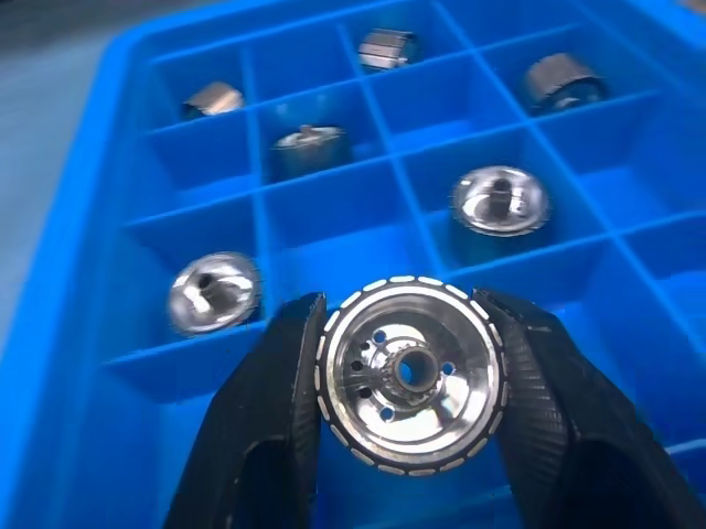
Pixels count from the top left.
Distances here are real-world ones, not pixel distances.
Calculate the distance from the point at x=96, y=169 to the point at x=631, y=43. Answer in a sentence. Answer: The estimated distance from the point at x=631, y=43 to the point at x=96, y=169 is 202 millimeters.
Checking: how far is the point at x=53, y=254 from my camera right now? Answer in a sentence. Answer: Looking through the camera, the point at x=53, y=254 is about 121 millimeters away.
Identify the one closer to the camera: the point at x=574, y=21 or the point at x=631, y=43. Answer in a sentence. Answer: The nearer to the camera, of the point at x=574, y=21 and the point at x=631, y=43, is the point at x=631, y=43.
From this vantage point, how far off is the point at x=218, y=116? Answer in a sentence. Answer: Judging by eye, the point at x=218, y=116 is 190 millimeters from the camera.
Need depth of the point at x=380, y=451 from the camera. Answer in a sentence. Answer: From the viewpoint of this photo, the point at x=380, y=451 is 83 millimeters away.
